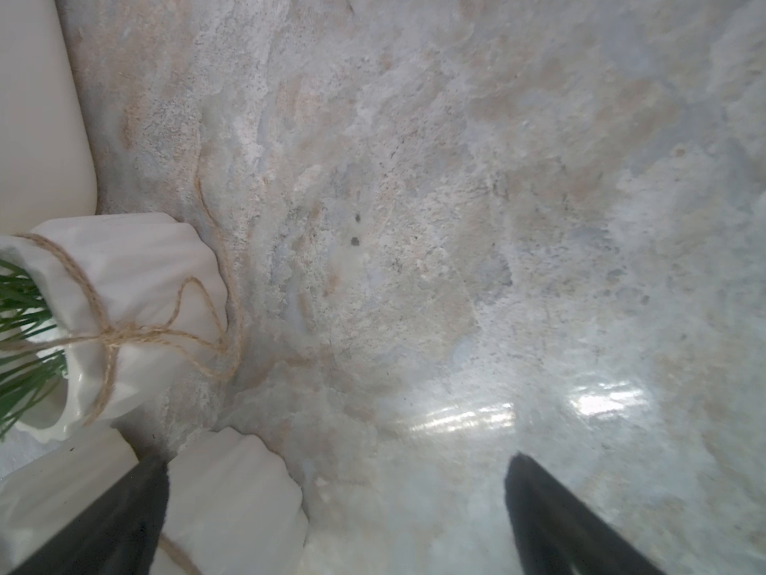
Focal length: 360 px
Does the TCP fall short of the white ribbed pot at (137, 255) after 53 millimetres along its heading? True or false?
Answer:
true
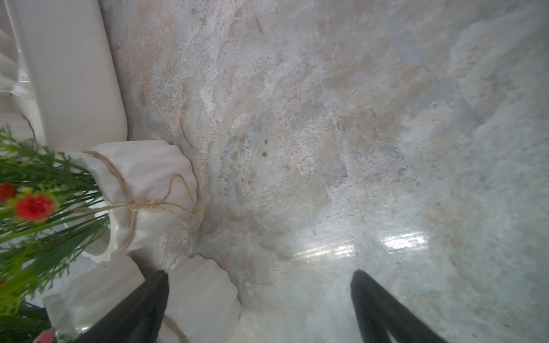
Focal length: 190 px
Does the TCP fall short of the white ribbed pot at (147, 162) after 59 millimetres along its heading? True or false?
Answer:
true
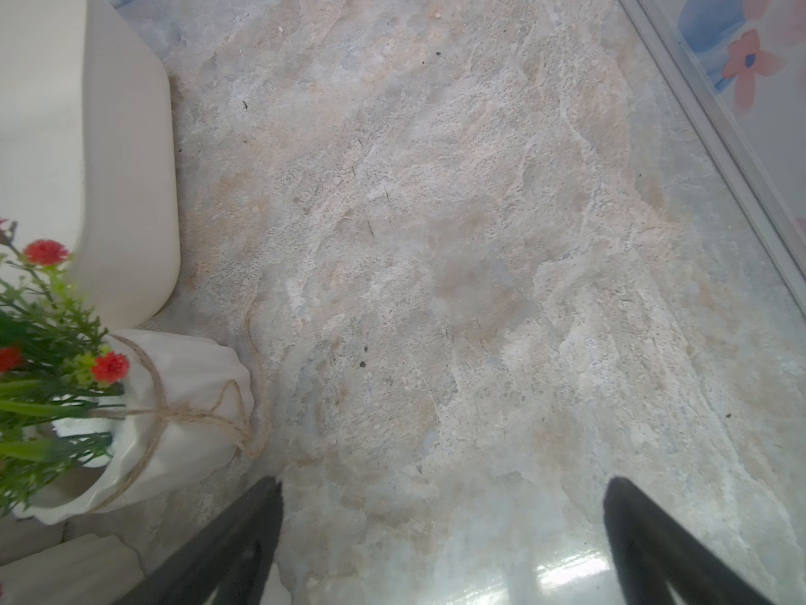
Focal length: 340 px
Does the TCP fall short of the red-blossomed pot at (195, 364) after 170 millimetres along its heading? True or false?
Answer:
false
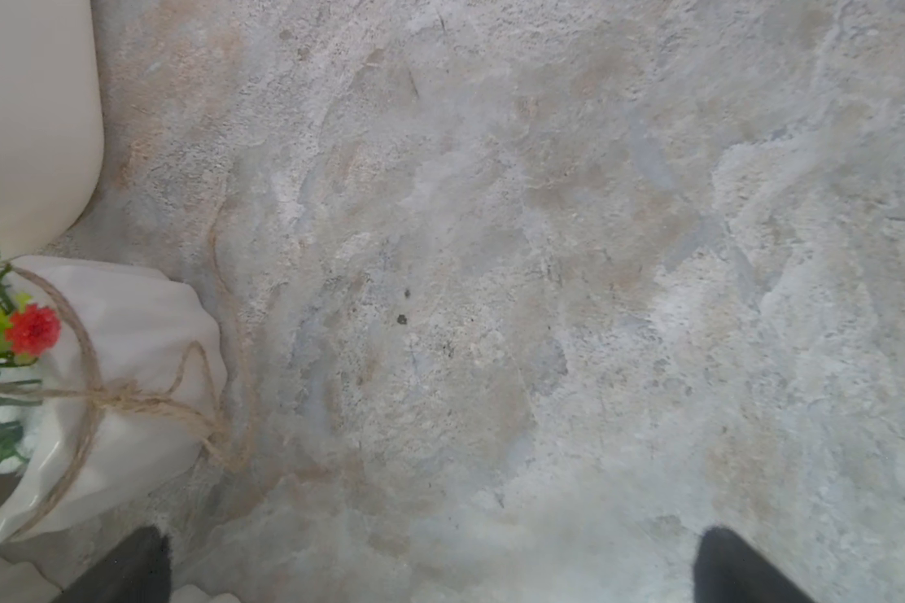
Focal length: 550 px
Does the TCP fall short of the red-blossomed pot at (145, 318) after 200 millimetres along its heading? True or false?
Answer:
false
